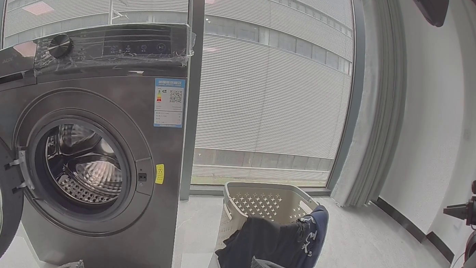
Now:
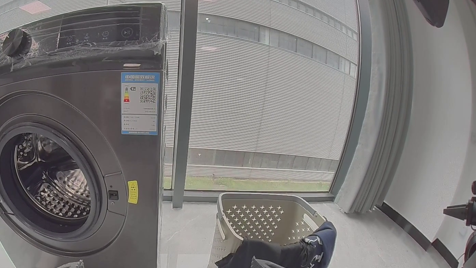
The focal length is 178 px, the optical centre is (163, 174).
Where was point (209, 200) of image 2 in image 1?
[214, 193]
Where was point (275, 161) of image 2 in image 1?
[273, 158]
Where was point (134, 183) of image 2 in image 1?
[161, 166]
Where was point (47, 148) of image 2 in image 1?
[68, 142]
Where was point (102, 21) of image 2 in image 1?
[140, 36]
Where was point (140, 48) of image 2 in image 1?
[171, 61]
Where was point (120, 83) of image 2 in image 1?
[154, 86]
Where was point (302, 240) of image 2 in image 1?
[298, 220]
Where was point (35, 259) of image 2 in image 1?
[55, 245]
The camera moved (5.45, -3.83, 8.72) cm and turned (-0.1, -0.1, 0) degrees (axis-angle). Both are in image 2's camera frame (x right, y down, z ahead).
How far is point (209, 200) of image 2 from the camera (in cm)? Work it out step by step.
Same point in image 1: (214, 193)
Lens distortion: small
Corrected for the turn = (214, 193) rotated by (0.1, 0.1, 0) degrees = (214, 193)
Disparity in y = 193 - 200 = -7 px, too small to triangulate
Depth by eye: about 120.4 cm
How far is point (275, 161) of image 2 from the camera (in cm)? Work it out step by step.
Same point in image 1: (273, 158)
Lens distortion: too large to triangulate
Depth by eye: about 118.0 cm
